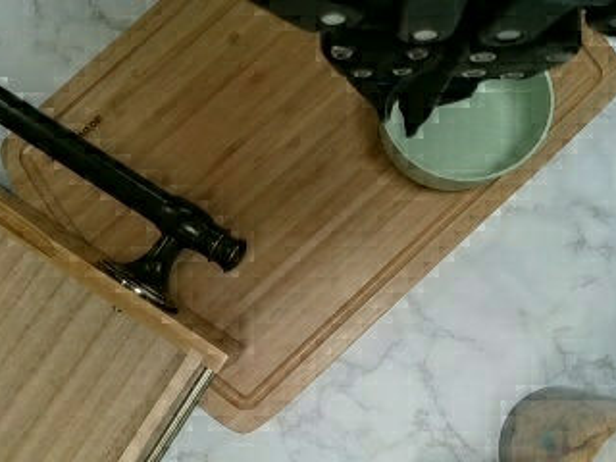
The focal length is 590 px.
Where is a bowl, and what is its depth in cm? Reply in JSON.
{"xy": [486, 135], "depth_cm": 44.1}
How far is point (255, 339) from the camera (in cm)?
43.4
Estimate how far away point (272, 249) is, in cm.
44.2
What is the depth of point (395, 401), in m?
0.437
